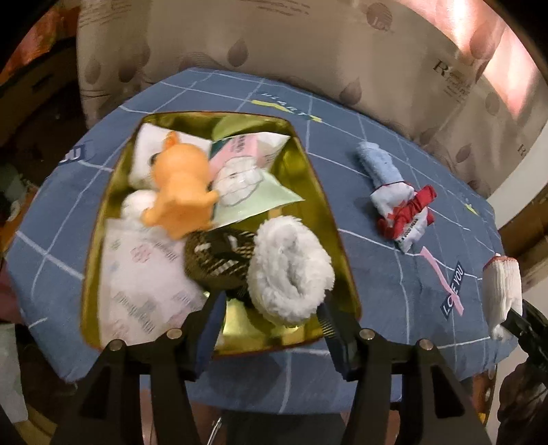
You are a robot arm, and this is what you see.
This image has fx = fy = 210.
(1) If the photo is trimmed a little at a time from the top, which of the orange plush toy or the fluffy white sock at column 288, row 270 gets cut off first?
Solution: the orange plush toy
(2) Horizontally speaking, is the fluffy white sock at column 288, row 270 between the orange plush toy and the right edge of the image?
Solution: yes
(3) Scanning this photo from bottom to top, which of the fluffy white sock at column 288, row 270 or the orange plush toy do you reach last?
Solution: the orange plush toy
(4) Looking through the camera, which side of the orange plush toy does the fluffy white sock at column 288, row 270 sit on, left or right?
Solution: right
